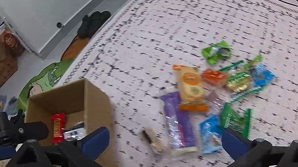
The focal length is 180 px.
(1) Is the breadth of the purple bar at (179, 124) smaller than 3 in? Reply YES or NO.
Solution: YES
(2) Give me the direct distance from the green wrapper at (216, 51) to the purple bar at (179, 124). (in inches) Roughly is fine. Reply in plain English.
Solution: About 6 in, straight-line.
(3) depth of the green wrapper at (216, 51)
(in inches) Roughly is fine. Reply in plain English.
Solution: Approximately 13 in.
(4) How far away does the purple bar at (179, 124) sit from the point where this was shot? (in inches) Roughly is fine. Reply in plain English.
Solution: 11 in from the camera.
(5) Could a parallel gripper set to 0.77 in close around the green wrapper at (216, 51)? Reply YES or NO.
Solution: NO
